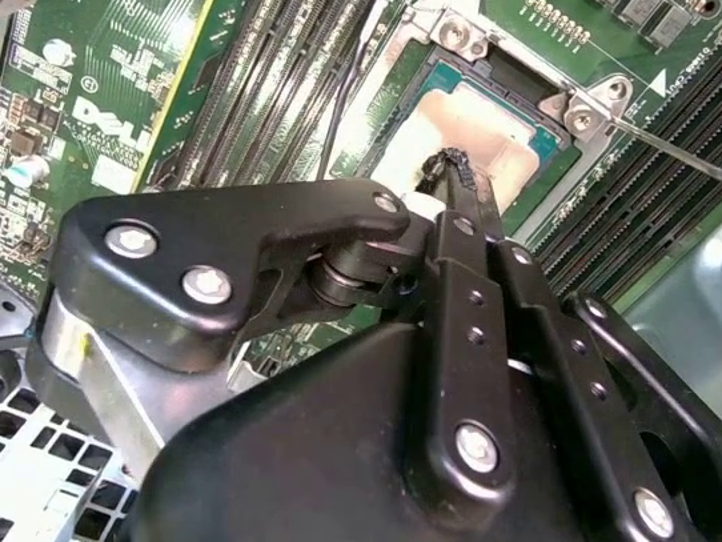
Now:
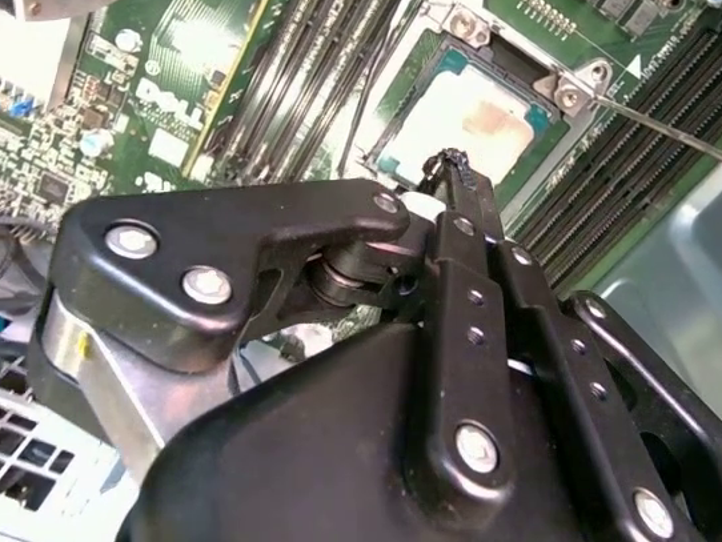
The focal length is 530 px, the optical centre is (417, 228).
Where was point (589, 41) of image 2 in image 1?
[605, 54]
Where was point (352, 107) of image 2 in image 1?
[324, 129]
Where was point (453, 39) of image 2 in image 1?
[443, 51]
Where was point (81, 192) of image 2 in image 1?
[16, 225]
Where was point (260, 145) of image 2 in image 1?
[219, 174]
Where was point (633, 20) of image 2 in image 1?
[659, 29]
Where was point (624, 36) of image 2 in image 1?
[647, 48]
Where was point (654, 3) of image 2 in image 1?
[685, 8]
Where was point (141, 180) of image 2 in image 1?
hidden
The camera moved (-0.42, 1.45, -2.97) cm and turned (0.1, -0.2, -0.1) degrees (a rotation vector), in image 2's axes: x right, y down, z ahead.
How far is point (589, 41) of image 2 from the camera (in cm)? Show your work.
Same point in image 1: (605, 54)
Lens distortion: small
Without the rotation = (605, 54) rotated by (-0.1, 0.2, 0.1) degrees = (607, 55)
Disparity in x = 607 - 589 = 18 px
Pixels from centre = 607 - 417 = 190 px
Depth = (focal length * move right - pixels from centre * move ahead) / disparity = (530 * (-0.42) - 190 * (-2.97)) / 18 = (-222.6 - (-564.3)) / 18 = 341.7 / 18 = 19.0 cm
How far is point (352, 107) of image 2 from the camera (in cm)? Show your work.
Same point in image 1: (324, 129)
Lens distortion: small
Without the rotation = (324, 129) rotated by (-0.1, 0.2, 0.1) degrees = (326, 130)
Disparity in x = 326 - 352 = -26 px
Pixels from centre = 326 - 417 = -91 px
Depth = (focal length * move right - pixels from centre * move ahead) / disparity = (530 * (-0.42) - (-91) * (-2.97)) / (-26) = (-222.6 - 270.27) / (-26) = -492.87 / (-26) = 19.0 cm
